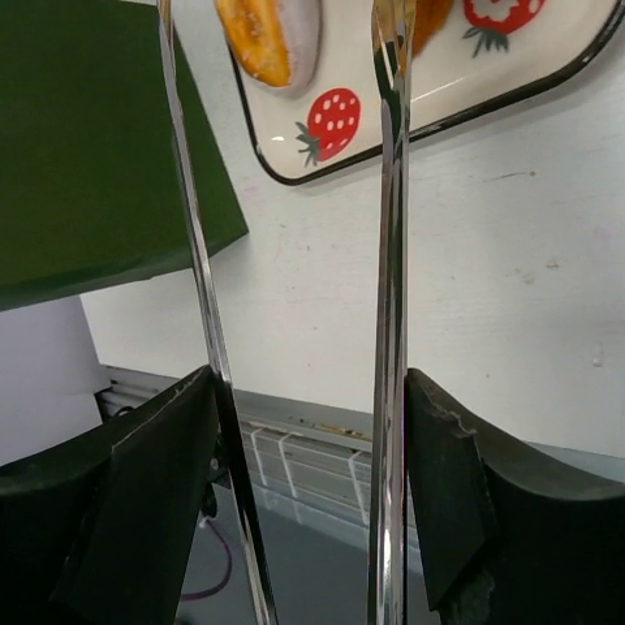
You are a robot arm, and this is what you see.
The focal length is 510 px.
With respect to the gripper, is the strawberry-printed tray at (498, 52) located on the left or on the right?
Right

